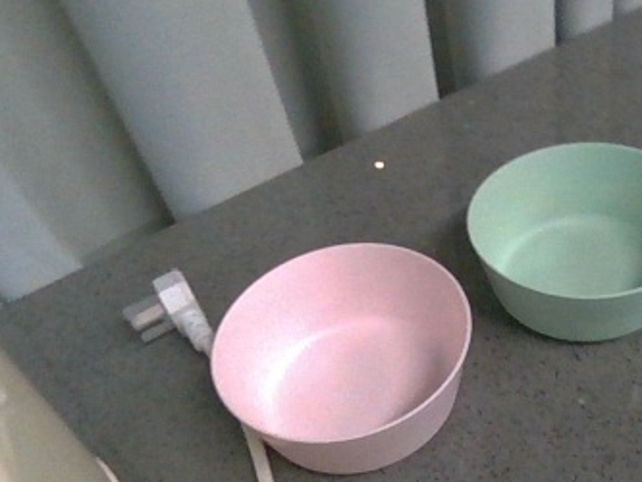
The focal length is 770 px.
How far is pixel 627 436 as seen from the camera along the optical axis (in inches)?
12.88

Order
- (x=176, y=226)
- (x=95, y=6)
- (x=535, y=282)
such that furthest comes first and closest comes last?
(x=176, y=226) > (x=95, y=6) > (x=535, y=282)

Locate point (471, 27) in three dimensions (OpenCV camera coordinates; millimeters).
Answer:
(107, -150, 557)

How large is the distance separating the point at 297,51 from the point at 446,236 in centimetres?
17.4

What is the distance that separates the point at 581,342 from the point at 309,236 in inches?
7.31

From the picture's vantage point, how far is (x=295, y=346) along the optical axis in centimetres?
40.2

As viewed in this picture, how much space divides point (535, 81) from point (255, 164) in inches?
8.44

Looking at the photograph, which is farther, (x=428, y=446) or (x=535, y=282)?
(x=535, y=282)

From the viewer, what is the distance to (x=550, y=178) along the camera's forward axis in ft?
1.406

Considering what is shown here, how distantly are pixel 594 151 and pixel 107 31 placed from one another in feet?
0.909

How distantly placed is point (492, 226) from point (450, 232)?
0.051m

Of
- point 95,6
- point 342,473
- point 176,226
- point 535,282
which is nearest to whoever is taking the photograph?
point 342,473

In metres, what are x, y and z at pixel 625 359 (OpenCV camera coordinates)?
(0.149, 0.057, 0.360)

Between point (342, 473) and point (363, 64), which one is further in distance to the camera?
point (363, 64)

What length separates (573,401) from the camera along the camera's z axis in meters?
0.348

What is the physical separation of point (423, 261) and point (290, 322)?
78 millimetres

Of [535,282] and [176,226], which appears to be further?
[176,226]

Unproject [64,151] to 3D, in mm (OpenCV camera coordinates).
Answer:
(-156, -53, 509)

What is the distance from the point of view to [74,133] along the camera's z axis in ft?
1.672

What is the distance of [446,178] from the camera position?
50.4cm

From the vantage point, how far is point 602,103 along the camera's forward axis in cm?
53.3

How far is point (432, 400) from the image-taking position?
12.28 inches

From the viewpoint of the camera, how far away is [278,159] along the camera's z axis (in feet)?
1.791
